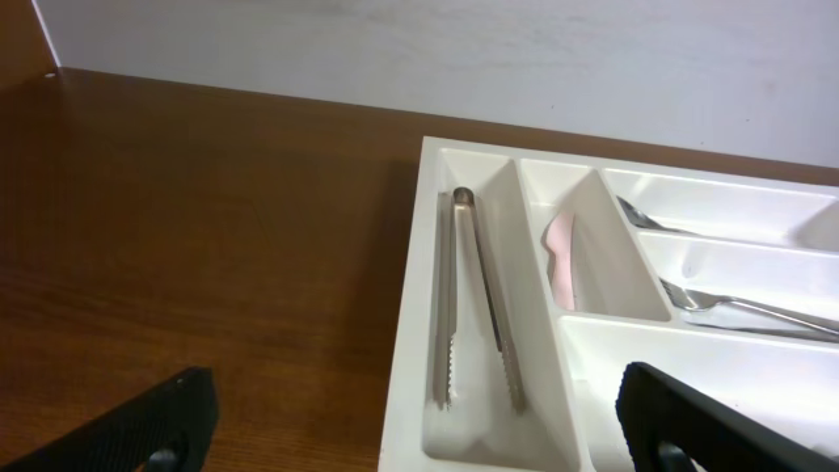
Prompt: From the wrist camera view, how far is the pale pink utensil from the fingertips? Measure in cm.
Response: 33.7 cm

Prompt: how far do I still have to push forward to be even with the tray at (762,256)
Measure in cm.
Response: 22.5 cm

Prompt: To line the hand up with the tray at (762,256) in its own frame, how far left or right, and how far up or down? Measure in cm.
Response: 27.3 cm to the right and 9.0 cm down

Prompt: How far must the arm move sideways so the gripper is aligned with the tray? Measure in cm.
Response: 27.3 cm to the right

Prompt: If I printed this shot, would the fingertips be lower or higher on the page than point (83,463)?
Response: higher

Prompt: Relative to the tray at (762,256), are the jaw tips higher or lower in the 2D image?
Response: lower

